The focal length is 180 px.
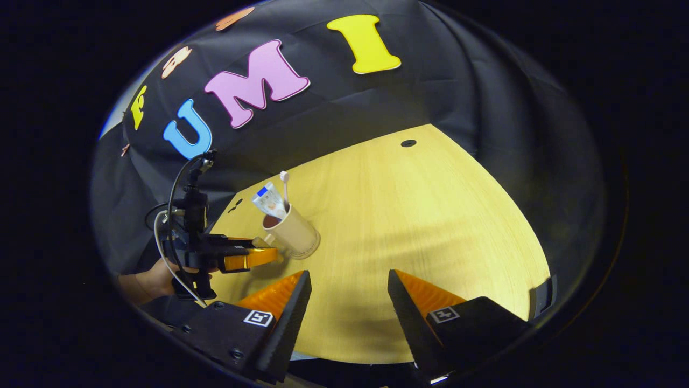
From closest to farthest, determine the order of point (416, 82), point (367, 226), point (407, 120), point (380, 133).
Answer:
point (367, 226), point (416, 82), point (407, 120), point (380, 133)

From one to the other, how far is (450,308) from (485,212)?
245mm

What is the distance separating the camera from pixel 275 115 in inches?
20.93

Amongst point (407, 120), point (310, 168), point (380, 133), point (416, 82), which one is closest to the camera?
point (416, 82)

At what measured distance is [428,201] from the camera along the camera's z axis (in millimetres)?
307

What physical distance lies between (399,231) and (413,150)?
0.298m

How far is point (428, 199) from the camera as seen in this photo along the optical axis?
31.0cm

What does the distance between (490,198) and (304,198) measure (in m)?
0.484

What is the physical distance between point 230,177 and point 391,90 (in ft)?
2.859

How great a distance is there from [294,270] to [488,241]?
365 mm

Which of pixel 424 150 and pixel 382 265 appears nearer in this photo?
pixel 382 265

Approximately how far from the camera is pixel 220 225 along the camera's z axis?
69.7 centimetres

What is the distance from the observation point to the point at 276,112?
0.523m

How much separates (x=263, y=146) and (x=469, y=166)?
28.97 inches

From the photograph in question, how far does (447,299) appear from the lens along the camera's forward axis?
0.080 metres

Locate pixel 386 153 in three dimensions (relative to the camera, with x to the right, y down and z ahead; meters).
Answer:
(0.125, -0.156, 0.506)

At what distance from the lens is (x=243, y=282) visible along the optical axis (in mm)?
350

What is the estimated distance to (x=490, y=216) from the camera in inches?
8.37

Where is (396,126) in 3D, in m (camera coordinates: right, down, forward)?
(0.192, -0.306, 0.574)

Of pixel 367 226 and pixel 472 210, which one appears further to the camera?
pixel 367 226

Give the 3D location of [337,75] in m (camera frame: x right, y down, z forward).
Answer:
(-0.025, -0.448, 0.421)

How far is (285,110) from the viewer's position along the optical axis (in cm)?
51.9

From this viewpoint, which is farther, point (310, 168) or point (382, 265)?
point (310, 168)
